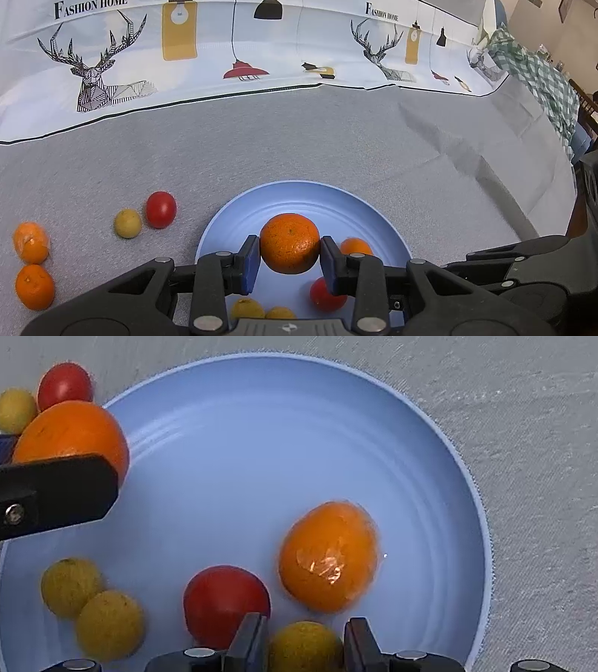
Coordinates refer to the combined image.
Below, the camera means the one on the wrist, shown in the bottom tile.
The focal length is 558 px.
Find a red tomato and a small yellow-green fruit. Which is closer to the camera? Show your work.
Red tomato: at (225, 605), depth ≈ 19.4 cm
Small yellow-green fruit: at (303, 667), depth ≈ 13.3 cm
Compare the depths: 13.3 < 19.4
Closer to the camera: small yellow-green fruit
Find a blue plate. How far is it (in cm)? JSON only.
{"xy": [431, 478], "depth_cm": 21.7}
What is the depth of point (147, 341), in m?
0.306
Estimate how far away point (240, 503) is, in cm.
23.9
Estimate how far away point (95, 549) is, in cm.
23.7
